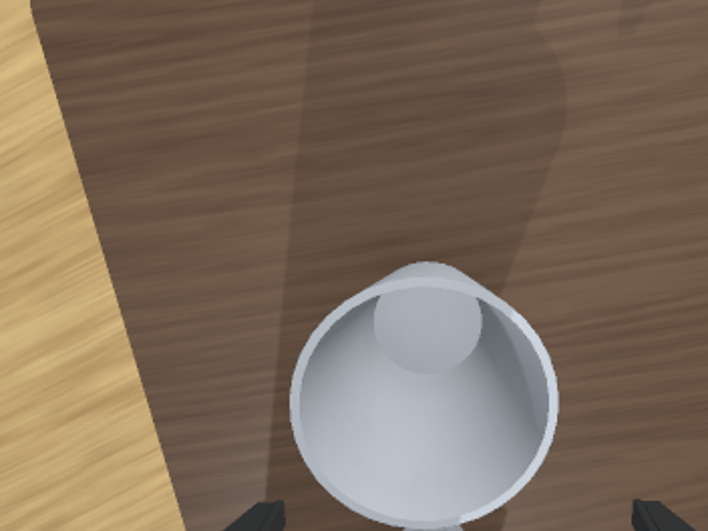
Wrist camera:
real distance the cup seen at [423, 399] to the spot at pixel [620, 328]: 11 cm
real distance the spot at pixel [447, 431] to the spot at pixel [407, 367]: 6 cm
real distance the spot at pixel [127, 238] to the spot at pixel [186, 111]: 7 cm
real distance the spot at pixel [171, 111] to the spot at pixel [85, 175]: 5 cm
depth of the spot at pixel [127, 238]: 31 cm
the cup seen at [423, 399] distance from lens: 27 cm
